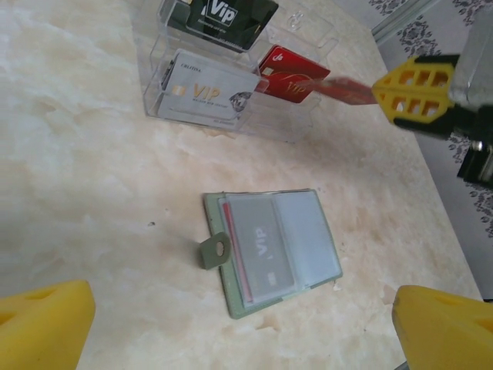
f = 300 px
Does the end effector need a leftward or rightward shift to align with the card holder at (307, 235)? Right
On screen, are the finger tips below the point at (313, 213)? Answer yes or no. Yes
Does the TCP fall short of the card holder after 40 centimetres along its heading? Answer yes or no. No
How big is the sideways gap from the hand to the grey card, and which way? Right 1.7 centimetres
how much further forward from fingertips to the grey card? 15.5 centimetres
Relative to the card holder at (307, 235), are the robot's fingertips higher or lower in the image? Lower
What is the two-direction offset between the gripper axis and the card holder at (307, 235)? Right 6.7 centimetres; down 11.3 centimetres
